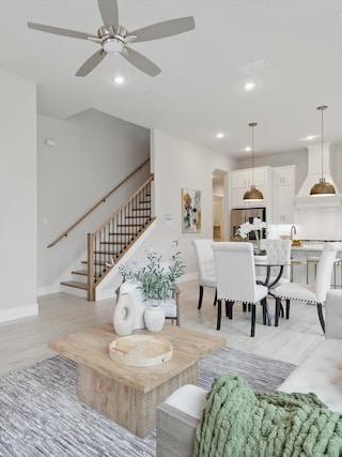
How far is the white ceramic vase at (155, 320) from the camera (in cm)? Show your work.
Opposite edges: (154, 306), (154, 332)
Real size ≈ 19.4 cm
Size in the image = 332 - 306 = 26 px
Focal length ≈ 320 px
Depth = focal length * real size / size in the image = 320 * 19.4 / 26 = 238.8 cm
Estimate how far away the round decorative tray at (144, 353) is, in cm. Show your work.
Opposite edges: (108, 351), (173, 351)
Real size ≈ 39.5 cm
Size in the image = 173 - 108 = 65 px
Depth = focal length * real size / size in the image = 320 * 39.5 / 65 = 194.5 cm
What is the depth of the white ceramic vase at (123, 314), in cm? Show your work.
Opposite edges: (123, 293), (122, 336)
Real size ≈ 30.8 cm
Size in the image = sqrt((123 - 122)^2 + (336 - 293)^2) = 43 px
Depth = focal length * real size / size in the image = 320 * 30.8 / 43 = 229.2 cm
